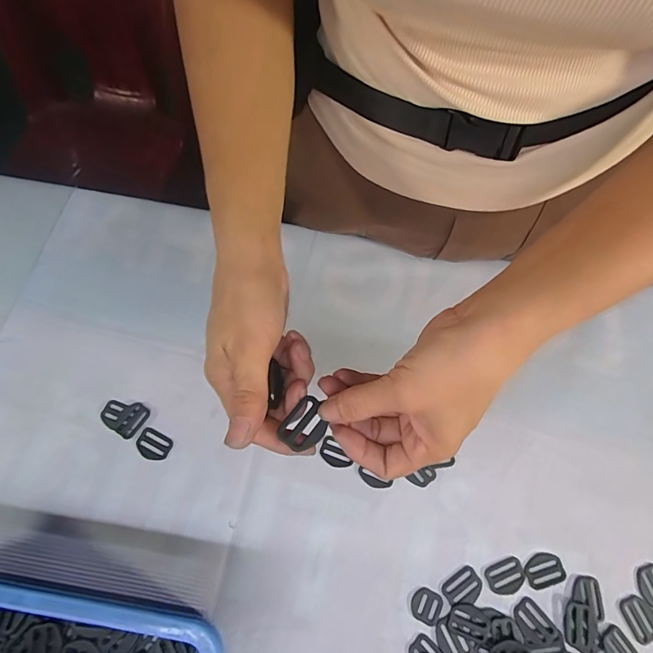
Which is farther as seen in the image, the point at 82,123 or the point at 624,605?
the point at 82,123

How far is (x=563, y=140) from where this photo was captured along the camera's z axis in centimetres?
27.8

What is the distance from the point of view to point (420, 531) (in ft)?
1.168

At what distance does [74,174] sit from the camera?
2.722ft

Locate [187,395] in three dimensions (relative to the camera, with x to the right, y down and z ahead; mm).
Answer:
(-135, 67, 395)

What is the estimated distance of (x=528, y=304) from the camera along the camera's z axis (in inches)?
8.15

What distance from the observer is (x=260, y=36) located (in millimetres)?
269

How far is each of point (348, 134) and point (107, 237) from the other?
0.293 metres

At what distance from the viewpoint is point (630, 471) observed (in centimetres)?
37.9

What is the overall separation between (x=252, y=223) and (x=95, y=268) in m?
0.285

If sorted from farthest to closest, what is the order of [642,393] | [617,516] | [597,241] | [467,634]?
[642,393], [617,516], [467,634], [597,241]

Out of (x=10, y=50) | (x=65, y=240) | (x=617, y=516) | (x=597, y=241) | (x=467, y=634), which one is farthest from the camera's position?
(x=10, y=50)

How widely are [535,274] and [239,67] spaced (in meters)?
0.221

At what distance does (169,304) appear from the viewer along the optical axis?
17.08 inches

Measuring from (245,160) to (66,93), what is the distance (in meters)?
0.822

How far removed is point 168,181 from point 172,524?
65.7cm

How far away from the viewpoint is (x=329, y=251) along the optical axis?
450 millimetres

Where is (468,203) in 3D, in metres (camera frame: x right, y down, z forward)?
(0.109, -0.094, 0.313)

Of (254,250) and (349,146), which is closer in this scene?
(254,250)

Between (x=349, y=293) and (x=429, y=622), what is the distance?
11.83 inches

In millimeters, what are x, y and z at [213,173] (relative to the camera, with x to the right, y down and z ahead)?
(-70, -94, 252)

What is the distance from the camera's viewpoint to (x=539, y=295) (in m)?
0.207
